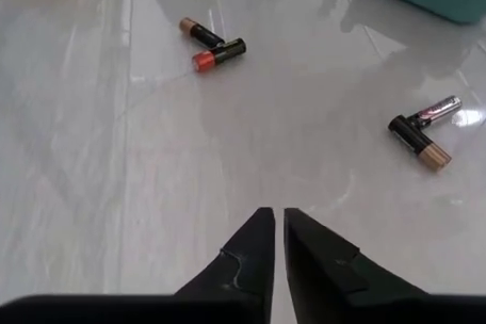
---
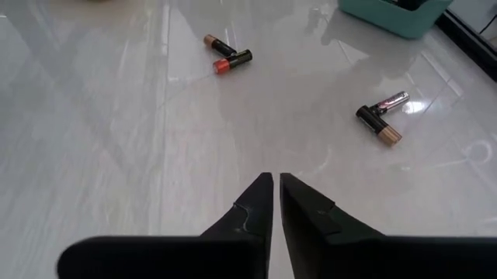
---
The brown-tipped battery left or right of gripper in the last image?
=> right
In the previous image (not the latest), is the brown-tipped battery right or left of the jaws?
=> right
